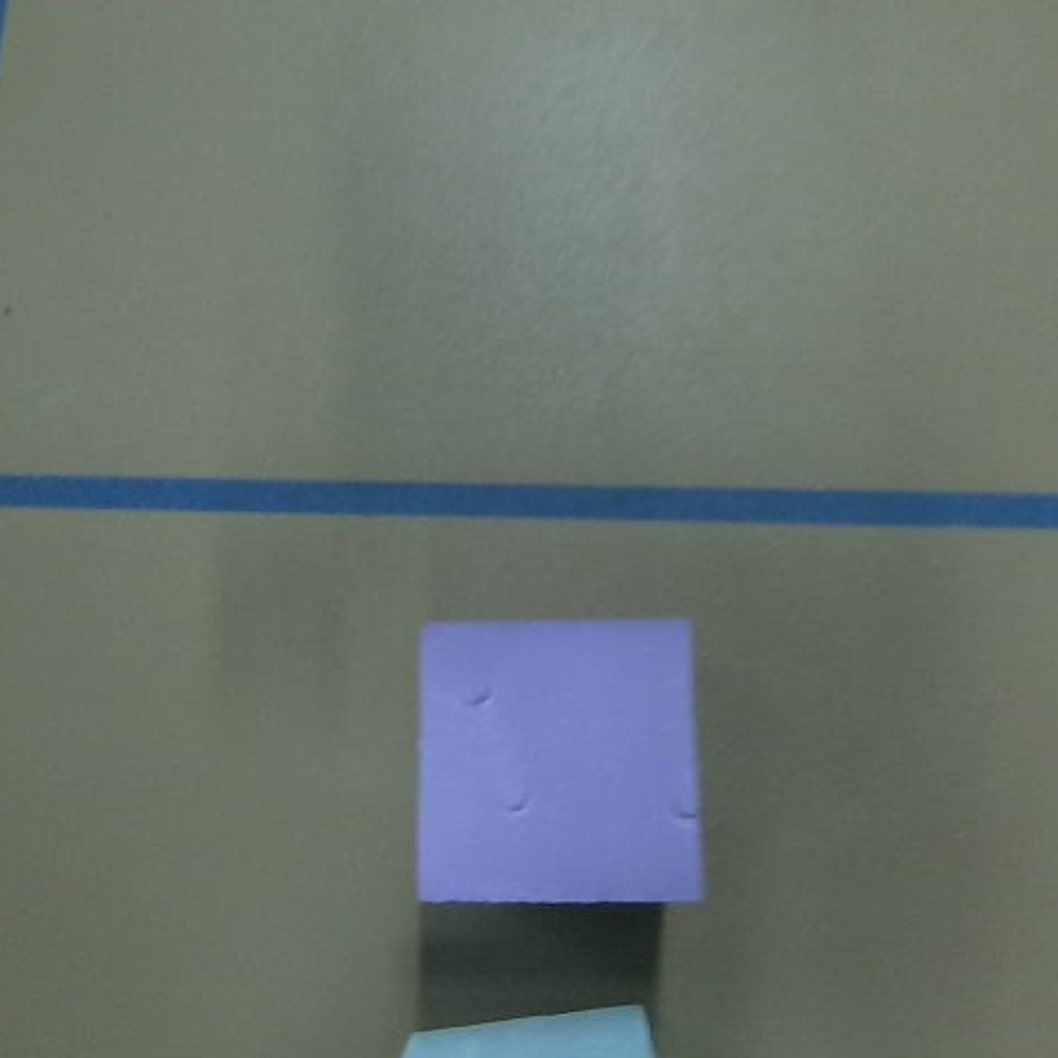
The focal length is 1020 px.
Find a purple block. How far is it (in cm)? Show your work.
Location: (558, 754)
Edges: (557, 621), (561, 899)
Size in pixels = sqrt((561 - 557)^2 + (899 - 621)^2) = 278 px
Real size: about 6.0 cm
Distance = focal length * real size / size in pixels = 1020 * 6.0 / 278 = 22.0 cm
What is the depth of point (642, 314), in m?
0.31
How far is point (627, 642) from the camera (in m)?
0.23
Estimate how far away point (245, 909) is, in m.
0.28
